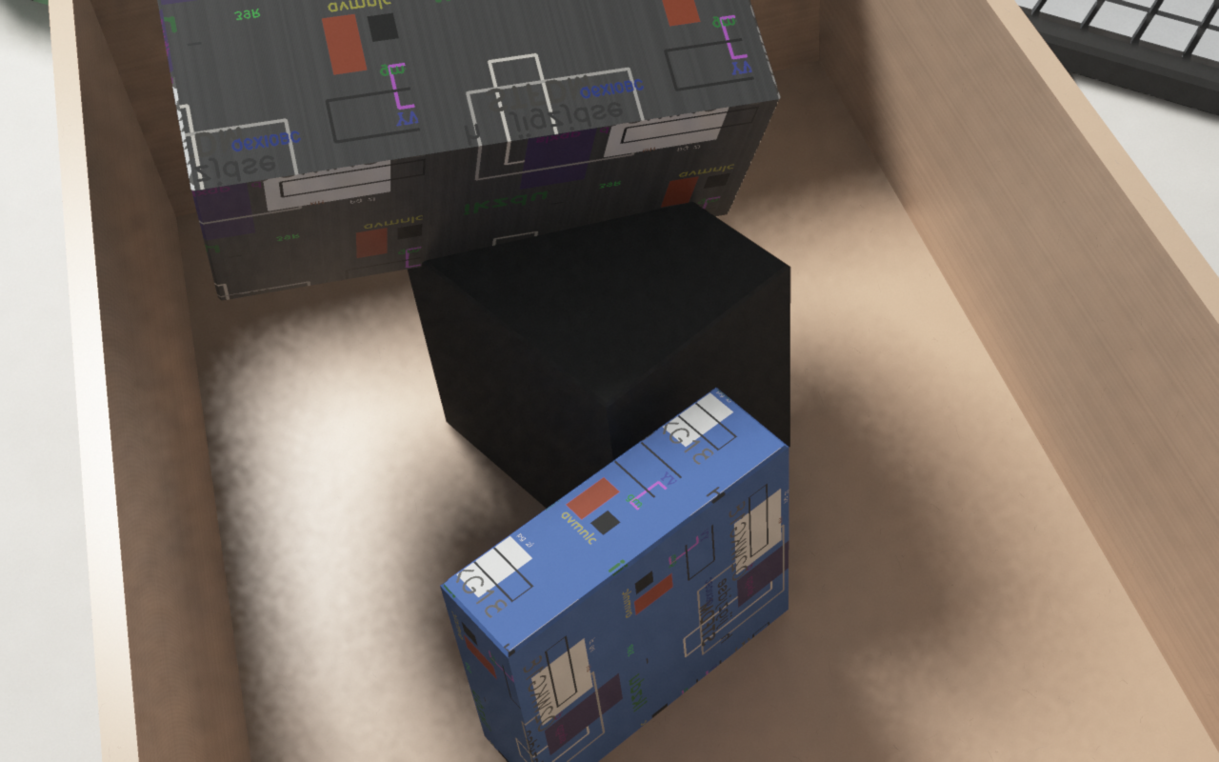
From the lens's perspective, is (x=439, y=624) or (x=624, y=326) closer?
(x=624, y=326)

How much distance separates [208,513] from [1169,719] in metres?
0.277

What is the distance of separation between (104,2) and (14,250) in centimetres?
11.6

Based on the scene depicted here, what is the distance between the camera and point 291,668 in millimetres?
462

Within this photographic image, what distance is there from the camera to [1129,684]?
437 mm

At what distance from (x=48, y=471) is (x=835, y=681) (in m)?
0.259

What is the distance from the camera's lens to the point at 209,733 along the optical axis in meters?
0.395

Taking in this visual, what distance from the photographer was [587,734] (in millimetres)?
420

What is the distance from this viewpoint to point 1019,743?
1.406 feet

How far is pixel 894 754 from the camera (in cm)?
42.9

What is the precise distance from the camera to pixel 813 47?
610mm

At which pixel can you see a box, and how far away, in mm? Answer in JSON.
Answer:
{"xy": [603, 339], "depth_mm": 425}

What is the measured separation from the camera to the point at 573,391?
0.420 metres

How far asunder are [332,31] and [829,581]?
0.205m

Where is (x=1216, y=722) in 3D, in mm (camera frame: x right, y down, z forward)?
(157, 88, 419)

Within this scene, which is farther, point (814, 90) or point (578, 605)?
point (814, 90)

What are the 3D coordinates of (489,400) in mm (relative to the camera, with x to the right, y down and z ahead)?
(-35, 6, 473)

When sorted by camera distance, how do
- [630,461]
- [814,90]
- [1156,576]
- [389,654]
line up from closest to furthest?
[630,461]
[1156,576]
[389,654]
[814,90]
